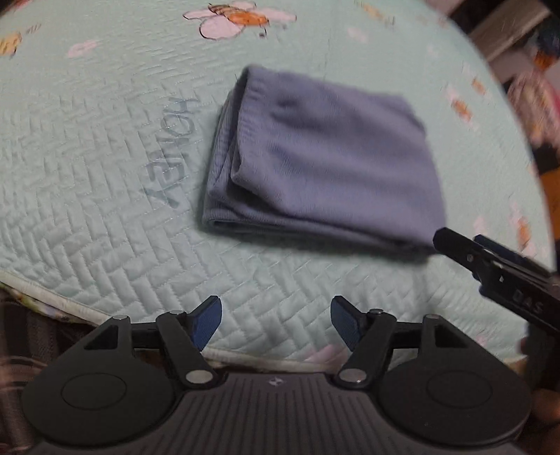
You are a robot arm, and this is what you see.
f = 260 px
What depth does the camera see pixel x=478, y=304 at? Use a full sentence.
The camera is separated from pixel x=478, y=304 by 29.8 cm.

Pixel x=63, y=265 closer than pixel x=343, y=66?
Yes.

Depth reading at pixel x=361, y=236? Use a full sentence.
The range from the camera to pixel x=361, y=236 is 21.7 cm.

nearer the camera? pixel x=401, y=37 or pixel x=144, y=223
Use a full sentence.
Of pixel x=144, y=223 and pixel x=401, y=37, the one nearer the lens is pixel x=144, y=223.

